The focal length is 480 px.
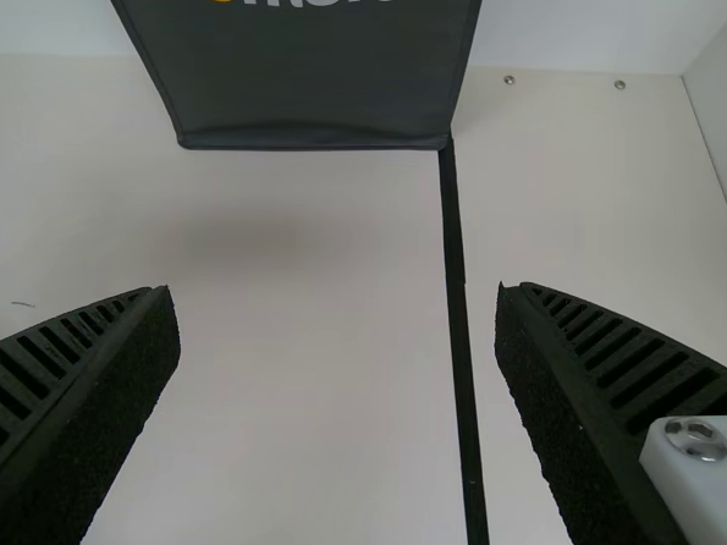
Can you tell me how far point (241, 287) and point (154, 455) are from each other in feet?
0.52

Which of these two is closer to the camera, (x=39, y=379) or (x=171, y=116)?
(x=39, y=379)

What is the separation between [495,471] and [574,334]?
0.35m

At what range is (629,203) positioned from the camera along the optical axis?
512 mm

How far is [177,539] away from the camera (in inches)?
14.63

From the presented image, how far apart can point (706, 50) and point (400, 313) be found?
48.9 centimetres

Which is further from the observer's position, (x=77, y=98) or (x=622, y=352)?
(x=77, y=98)

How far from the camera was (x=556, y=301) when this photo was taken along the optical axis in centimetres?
10.2

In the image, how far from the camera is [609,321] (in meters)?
0.09

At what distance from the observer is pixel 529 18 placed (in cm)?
52.8

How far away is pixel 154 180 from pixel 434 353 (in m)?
0.34

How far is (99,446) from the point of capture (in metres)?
0.08

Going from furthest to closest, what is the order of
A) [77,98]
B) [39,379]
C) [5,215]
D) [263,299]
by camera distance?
1. [77,98]
2. [5,215]
3. [263,299]
4. [39,379]

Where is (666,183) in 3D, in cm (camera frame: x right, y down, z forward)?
(33.8, -9.9, 52.4)

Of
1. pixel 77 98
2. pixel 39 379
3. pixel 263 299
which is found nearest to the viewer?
pixel 39 379

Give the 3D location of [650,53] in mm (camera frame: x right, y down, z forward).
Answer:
(348, -266, 566)

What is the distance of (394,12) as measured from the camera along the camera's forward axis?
372 millimetres

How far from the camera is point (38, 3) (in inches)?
20.38

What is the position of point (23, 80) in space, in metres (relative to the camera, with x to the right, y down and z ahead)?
(-0.396, -0.225, 0.558)

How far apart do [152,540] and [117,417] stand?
355mm

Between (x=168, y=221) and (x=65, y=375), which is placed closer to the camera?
(x=65, y=375)

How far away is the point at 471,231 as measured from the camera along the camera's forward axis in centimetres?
49.2

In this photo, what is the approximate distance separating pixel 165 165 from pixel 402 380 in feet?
1.10
